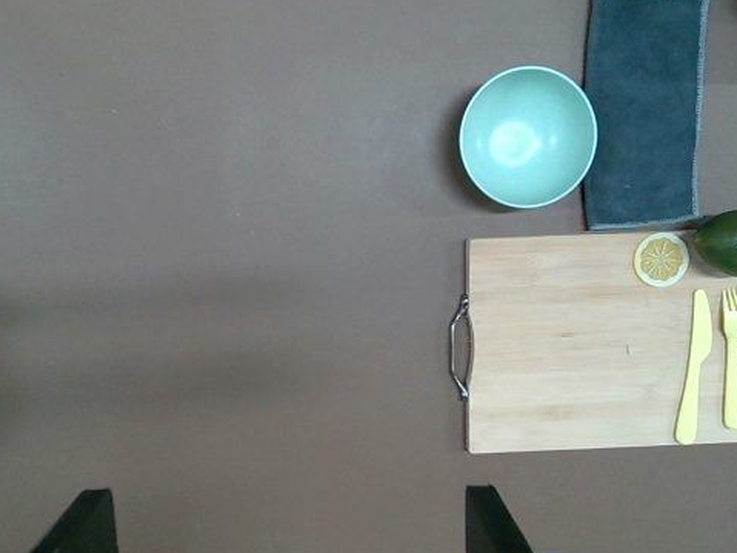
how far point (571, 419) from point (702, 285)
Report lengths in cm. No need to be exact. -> 20 cm
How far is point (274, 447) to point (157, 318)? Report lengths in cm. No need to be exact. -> 19 cm
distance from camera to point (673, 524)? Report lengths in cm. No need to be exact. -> 70 cm
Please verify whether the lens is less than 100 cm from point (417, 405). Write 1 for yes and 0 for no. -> 1
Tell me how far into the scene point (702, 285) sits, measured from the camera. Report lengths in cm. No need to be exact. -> 66 cm
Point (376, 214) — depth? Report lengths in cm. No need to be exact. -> 63 cm
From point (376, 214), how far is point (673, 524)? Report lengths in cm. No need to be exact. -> 49 cm
